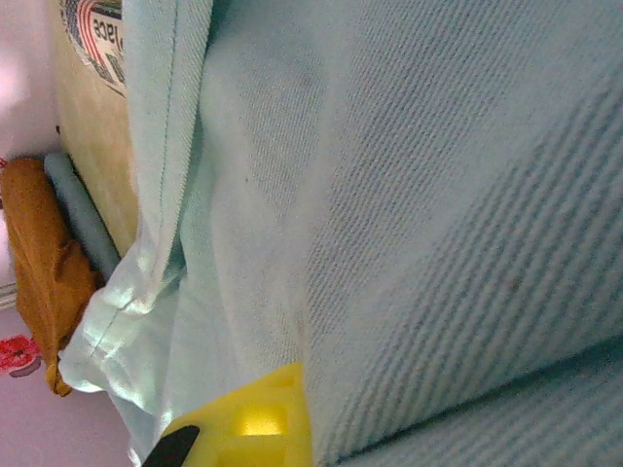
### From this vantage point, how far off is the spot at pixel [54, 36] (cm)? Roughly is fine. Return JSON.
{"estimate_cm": 42}

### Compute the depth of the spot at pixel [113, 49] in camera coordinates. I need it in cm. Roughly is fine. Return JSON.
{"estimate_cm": 21}

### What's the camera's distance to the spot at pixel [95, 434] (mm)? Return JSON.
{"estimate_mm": 700}

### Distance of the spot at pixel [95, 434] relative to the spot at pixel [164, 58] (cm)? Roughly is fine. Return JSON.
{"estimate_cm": 79}

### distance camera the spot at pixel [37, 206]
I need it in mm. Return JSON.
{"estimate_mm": 489}

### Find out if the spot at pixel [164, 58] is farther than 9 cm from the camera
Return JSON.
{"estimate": true}

